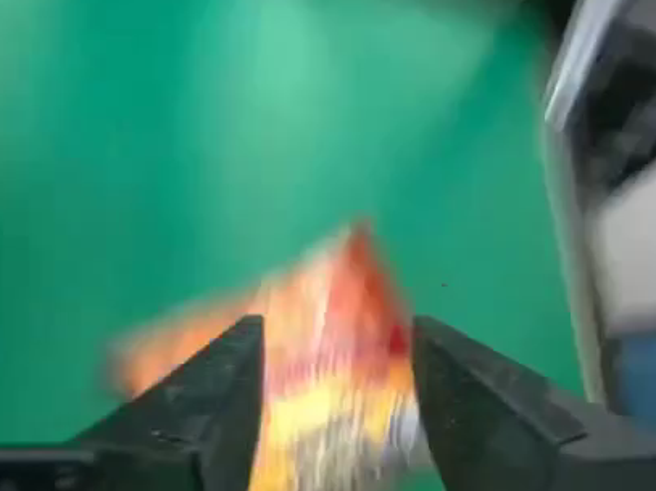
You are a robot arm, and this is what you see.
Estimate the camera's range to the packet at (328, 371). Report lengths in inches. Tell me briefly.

Around 9.1 in.

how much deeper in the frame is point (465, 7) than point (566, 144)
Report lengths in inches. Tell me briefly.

Around 2.7 in deeper.

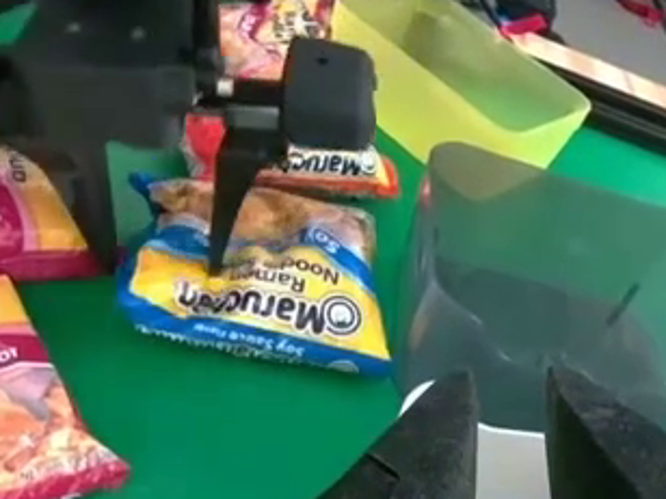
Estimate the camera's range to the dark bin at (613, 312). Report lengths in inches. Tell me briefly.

Around 17.8 in.

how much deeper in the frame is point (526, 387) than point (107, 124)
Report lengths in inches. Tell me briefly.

Around 3.0 in deeper.

